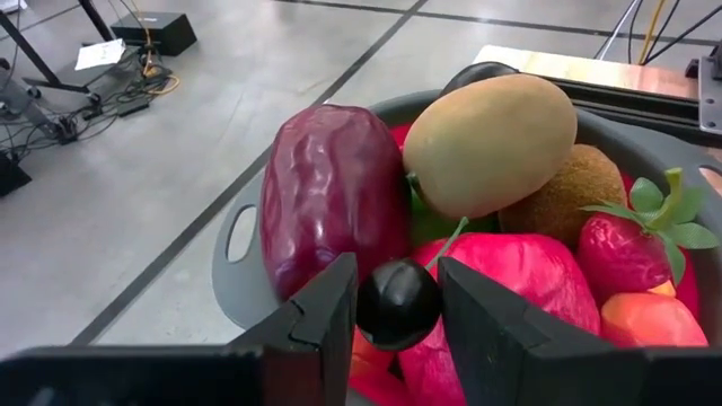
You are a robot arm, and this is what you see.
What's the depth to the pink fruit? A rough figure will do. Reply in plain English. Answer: The pink fruit sits about 11 centimeters away.
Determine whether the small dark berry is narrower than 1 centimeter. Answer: nope
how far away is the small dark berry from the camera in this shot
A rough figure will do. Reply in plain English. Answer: Its depth is about 9 centimeters.
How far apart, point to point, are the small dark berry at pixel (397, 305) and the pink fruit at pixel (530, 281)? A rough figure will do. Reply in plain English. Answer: roughly 5 centimeters
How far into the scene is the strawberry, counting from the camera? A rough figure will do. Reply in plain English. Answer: The strawberry sits about 13 centimeters away.
